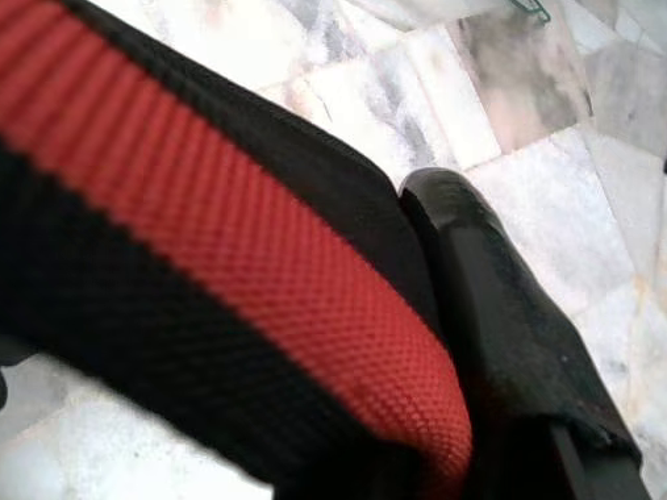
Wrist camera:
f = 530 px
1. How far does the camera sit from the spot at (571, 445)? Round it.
That's 7 cm.
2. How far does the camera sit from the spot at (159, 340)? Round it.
That's 6 cm.
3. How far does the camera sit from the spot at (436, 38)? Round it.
That's 106 cm.
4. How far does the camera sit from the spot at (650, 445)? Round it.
That's 94 cm.
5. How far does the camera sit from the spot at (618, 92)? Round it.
That's 120 cm.
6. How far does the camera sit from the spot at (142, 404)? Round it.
That's 6 cm.
